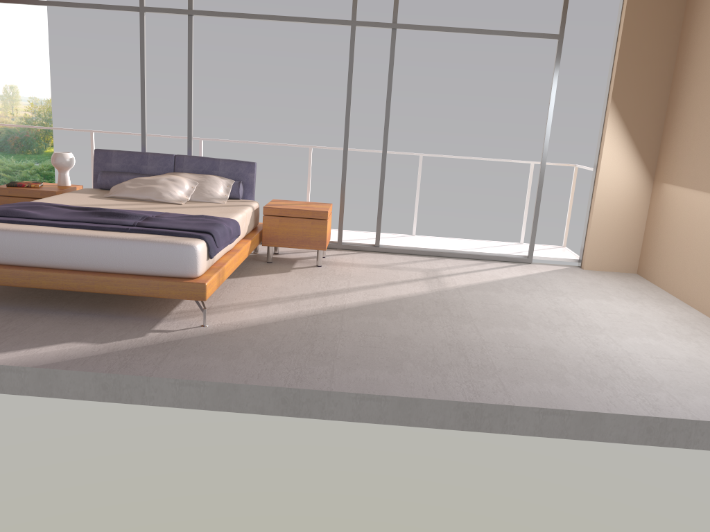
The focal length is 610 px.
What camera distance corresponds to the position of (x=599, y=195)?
6563 millimetres

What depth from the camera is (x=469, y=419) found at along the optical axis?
133 inches

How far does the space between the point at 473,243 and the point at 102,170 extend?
167 inches

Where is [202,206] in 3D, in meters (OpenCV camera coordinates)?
(-1.39, -0.54, 5.62)

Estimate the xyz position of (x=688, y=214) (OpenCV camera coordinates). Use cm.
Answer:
(311, -48, 573)

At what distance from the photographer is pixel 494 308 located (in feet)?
16.7

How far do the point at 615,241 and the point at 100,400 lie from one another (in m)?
5.44

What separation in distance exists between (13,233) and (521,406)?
347 centimetres

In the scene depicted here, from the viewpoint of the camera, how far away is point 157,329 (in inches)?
161

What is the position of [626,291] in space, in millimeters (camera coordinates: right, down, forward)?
(2618, 251, 5931)

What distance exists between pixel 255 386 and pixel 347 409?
52cm

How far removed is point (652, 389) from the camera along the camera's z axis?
3.68 m

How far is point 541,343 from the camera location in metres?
4.33

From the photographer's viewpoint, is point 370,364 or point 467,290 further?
point 467,290

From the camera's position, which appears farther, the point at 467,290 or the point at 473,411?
the point at 467,290

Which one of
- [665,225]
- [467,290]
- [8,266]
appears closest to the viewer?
[8,266]

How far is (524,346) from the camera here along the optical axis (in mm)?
4267

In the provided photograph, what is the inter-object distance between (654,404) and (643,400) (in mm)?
62

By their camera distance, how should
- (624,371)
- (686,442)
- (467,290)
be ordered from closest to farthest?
(686,442) → (624,371) → (467,290)

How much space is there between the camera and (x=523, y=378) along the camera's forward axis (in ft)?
12.2

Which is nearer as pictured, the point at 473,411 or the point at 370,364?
the point at 473,411

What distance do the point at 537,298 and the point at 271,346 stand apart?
8.74ft

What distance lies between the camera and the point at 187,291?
4.15 meters
